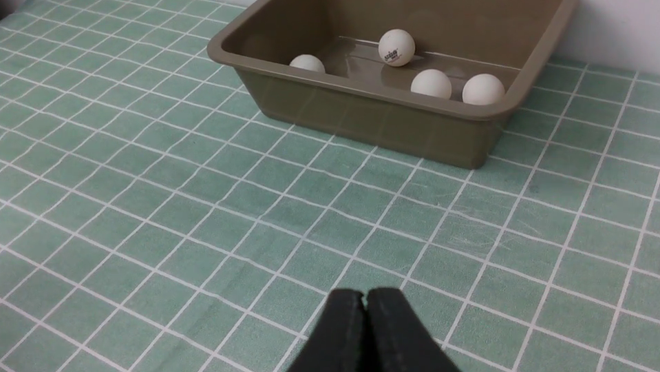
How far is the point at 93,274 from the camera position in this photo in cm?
53.3

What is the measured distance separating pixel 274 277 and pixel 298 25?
329 mm

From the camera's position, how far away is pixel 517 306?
17.90 inches

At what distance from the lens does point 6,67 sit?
0.823 metres

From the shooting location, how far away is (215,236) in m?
0.548

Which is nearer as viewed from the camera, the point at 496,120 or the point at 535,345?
the point at 535,345

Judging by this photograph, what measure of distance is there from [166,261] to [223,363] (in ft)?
0.391

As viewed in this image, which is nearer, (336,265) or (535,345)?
(535,345)

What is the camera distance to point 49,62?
81.8 centimetres

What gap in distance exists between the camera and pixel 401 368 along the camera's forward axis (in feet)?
0.280

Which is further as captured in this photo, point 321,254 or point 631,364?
point 321,254

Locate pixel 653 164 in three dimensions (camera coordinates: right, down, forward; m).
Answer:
(0.283, -0.019, 0.542)

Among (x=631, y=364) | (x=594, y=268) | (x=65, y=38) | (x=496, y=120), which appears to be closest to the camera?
(x=631, y=364)

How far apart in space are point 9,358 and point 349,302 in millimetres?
460

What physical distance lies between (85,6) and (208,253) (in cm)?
57.5

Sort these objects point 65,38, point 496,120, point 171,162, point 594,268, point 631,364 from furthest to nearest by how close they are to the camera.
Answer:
point 65,38 → point 171,162 → point 496,120 → point 594,268 → point 631,364

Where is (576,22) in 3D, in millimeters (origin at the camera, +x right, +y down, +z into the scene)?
(257, -171, 646)

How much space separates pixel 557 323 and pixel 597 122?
239mm

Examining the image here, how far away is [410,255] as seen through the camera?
504 millimetres

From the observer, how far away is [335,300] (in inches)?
4.31

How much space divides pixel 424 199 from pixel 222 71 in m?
0.327

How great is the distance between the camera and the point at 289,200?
1.867 feet

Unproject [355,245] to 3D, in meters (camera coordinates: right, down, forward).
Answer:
(0.021, 0.050, 0.519)
